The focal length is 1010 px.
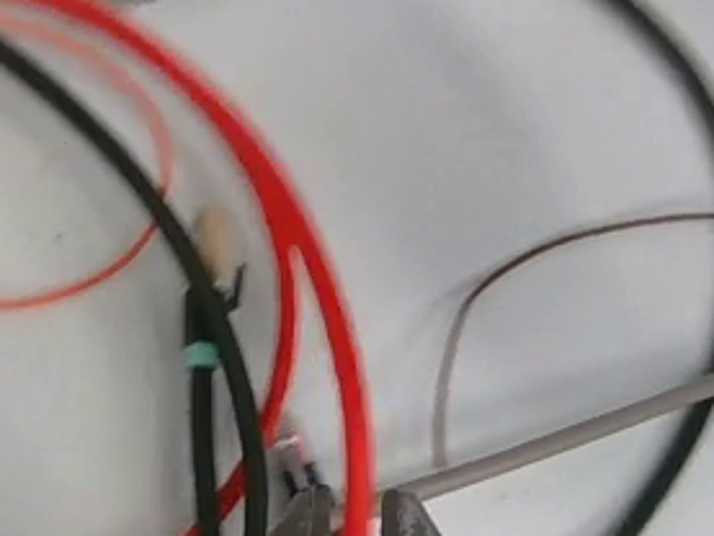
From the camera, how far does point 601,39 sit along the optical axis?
0.321 meters

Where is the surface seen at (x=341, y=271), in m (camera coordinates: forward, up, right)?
(0.286, -0.002, -0.004)

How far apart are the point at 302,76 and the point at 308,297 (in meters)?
0.064

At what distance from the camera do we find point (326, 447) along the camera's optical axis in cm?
27.5

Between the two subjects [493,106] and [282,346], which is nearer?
[282,346]

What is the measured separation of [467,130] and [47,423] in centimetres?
14.6

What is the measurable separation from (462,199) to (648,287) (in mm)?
64

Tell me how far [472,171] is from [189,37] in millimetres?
89

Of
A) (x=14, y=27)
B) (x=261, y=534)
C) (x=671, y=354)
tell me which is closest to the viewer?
(x=261, y=534)

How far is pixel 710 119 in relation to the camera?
322 mm

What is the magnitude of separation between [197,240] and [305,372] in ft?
0.152

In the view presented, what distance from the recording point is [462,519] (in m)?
0.279

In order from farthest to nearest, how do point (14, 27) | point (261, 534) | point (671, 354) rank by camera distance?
point (671, 354), point (14, 27), point (261, 534)

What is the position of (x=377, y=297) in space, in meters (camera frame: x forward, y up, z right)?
(0.287, -0.009, 0.006)

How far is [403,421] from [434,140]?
83 millimetres

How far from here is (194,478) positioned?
0.841ft

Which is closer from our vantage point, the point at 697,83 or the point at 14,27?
the point at 14,27

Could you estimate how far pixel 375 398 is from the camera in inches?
11.04

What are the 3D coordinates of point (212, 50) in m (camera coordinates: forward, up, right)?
(0.291, 0.060, -0.040)

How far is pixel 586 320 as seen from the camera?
0.300 meters

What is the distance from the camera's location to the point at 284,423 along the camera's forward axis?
273 millimetres

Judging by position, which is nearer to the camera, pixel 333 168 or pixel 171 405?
pixel 171 405

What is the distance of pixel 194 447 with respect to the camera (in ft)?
0.845
